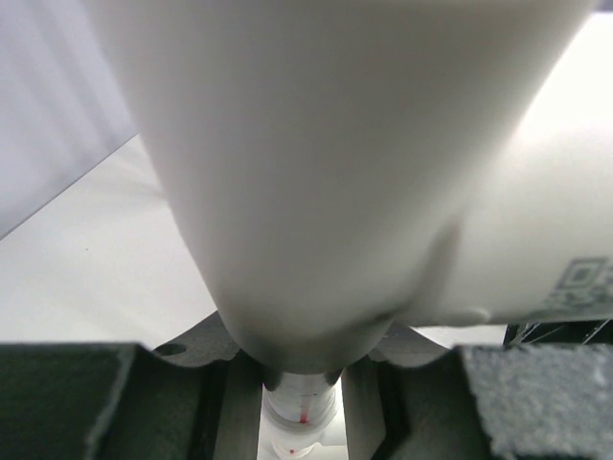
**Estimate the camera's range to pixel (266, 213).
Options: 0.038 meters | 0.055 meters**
0.055 meters

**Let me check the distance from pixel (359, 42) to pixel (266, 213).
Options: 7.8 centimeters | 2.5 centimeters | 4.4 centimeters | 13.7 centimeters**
2.5 centimeters

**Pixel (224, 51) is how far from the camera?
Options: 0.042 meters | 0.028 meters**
0.042 meters

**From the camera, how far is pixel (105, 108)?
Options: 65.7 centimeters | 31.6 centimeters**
65.7 centimeters

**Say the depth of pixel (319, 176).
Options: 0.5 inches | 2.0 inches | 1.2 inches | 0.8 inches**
2.0 inches

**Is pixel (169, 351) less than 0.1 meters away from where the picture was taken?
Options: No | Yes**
Yes

